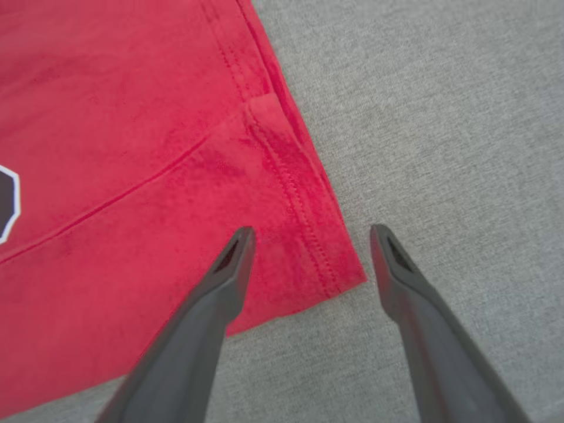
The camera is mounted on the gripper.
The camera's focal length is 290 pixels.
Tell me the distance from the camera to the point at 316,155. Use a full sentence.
By my estimate, the point at 316,155 is 5.2 inches from the camera.
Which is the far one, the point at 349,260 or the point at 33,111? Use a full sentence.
Of the point at 349,260 and the point at 33,111, the one sitting further away is the point at 33,111.
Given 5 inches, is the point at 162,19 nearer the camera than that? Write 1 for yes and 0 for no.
0
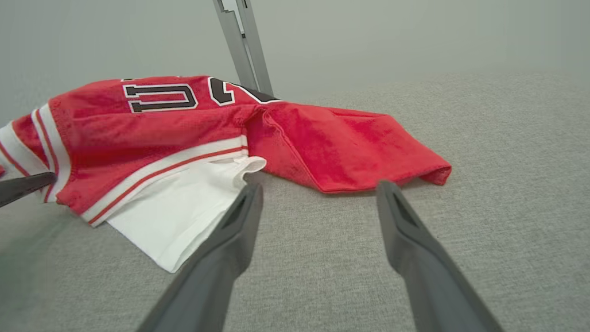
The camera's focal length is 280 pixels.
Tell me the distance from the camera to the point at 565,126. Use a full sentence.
By my estimate, the point at 565,126 is 10.1 inches from the camera.
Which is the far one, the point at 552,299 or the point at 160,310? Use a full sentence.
Of the point at 552,299 and the point at 160,310, the one sitting further away is the point at 552,299.
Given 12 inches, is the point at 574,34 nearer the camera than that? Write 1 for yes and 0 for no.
0
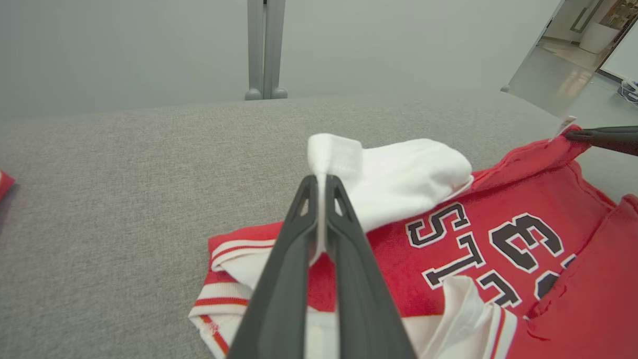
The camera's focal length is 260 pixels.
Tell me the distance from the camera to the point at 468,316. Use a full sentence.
By my estimate, the point at 468,316 is 5.8 inches from the camera.
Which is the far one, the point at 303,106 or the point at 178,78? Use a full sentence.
Of the point at 303,106 and the point at 178,78, the one sitting further away is the point at 178,78.
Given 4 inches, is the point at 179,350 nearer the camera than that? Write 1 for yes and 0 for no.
0
